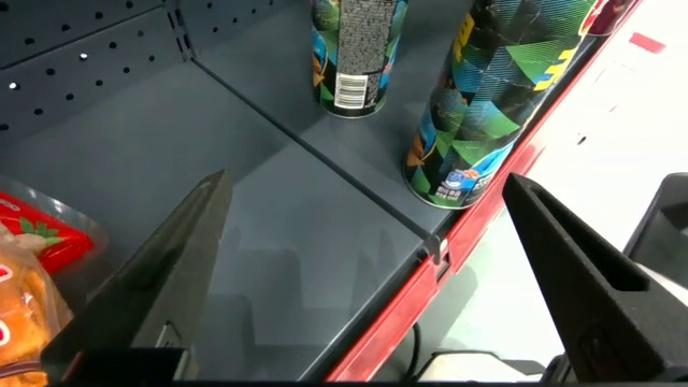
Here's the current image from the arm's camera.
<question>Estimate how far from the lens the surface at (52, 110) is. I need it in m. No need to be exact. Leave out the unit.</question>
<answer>0.28</answer>
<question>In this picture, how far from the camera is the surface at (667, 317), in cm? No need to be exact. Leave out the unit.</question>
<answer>8</answer>
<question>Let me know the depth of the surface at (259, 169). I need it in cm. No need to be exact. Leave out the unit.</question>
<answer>28</answer>
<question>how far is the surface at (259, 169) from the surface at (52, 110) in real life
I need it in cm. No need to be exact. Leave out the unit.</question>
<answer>17</answer>
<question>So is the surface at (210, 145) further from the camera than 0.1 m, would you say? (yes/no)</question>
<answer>yes</answer>
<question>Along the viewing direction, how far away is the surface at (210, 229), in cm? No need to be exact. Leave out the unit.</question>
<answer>11</answer>
